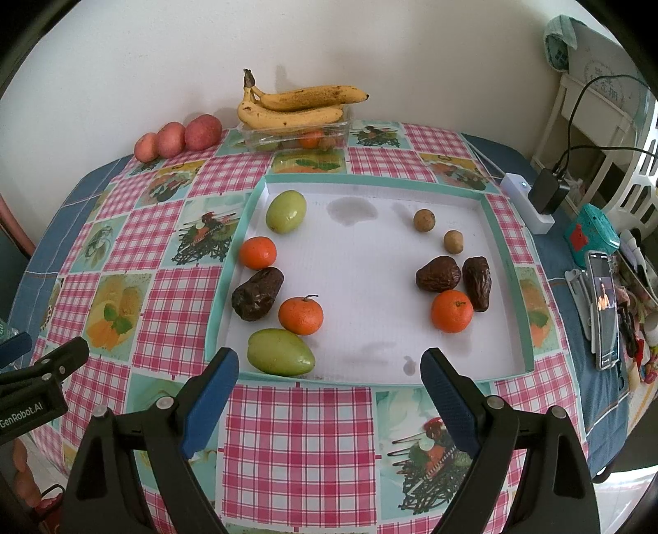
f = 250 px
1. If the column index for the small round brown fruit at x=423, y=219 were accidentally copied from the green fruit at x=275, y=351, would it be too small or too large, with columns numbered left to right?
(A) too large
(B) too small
B
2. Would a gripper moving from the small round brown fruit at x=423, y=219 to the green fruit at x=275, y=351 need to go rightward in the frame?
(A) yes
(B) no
B
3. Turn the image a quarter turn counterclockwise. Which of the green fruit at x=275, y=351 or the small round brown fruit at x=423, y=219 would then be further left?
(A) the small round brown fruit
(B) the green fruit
A
